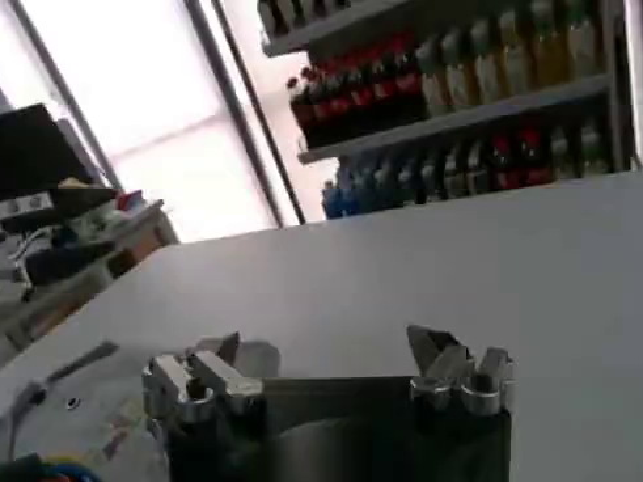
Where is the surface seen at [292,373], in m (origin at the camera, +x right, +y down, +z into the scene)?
(-0.025, 0.114, 0.370)

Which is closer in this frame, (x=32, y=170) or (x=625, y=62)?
(x=625, y=62)

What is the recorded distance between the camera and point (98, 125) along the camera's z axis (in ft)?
9.15

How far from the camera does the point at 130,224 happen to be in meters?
1.27

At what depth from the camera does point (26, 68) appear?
278.3 cm

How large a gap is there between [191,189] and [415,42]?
72.93 inches

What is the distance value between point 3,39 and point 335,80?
2.62 m

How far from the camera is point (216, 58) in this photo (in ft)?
7.05

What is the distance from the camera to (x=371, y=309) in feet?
1.36

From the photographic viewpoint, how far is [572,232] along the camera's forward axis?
40.6 cm

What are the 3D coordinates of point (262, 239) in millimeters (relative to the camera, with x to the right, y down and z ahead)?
(-96, -3, 699)

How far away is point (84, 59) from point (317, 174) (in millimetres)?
1595

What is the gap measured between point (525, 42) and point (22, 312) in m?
1.40

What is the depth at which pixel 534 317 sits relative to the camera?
32.7cm

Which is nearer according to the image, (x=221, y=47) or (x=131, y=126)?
(x=221, y=47)

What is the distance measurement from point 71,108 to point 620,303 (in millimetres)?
3191

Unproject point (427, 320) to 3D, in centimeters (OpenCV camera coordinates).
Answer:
(9.0, 6.7, 36.9)

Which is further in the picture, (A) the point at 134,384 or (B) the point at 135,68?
(B) the point at 135,68

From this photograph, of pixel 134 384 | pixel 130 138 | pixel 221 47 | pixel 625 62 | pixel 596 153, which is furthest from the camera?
pixel 130 138

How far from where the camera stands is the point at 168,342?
50.7 centimetres

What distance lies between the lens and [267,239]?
692 mm

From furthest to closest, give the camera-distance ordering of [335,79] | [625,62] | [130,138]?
[130,138] > [335,79] > [625,62]

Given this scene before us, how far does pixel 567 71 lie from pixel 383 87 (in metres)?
0.47
